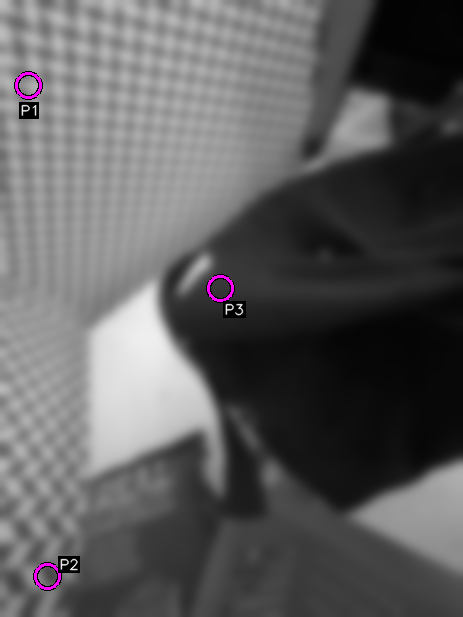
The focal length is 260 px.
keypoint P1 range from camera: 0.429 meters
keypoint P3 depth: 0.084 meters
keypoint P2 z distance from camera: 0.362 meters
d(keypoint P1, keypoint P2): 0.719 meters
